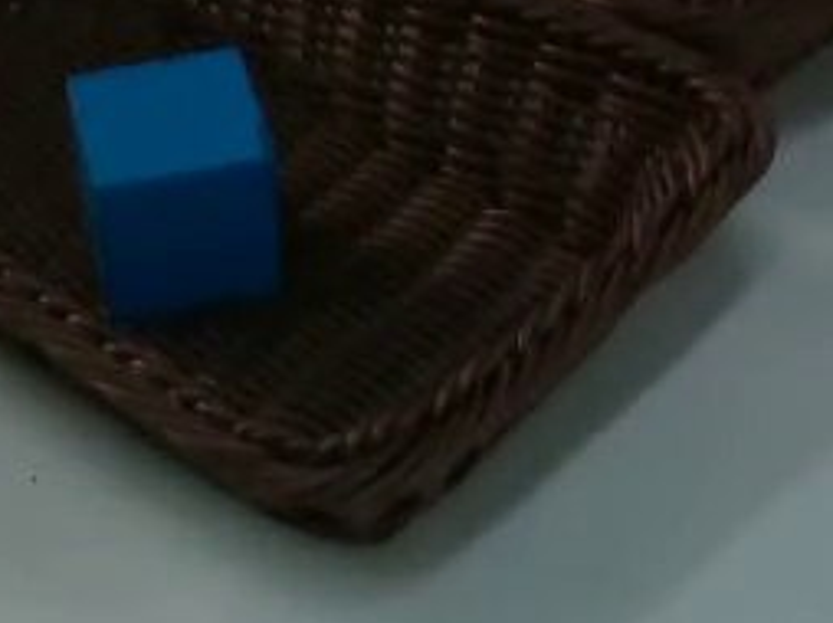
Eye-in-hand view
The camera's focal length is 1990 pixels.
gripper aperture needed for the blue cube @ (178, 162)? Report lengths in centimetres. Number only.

5.1

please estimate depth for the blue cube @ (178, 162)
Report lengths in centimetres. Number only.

52.9

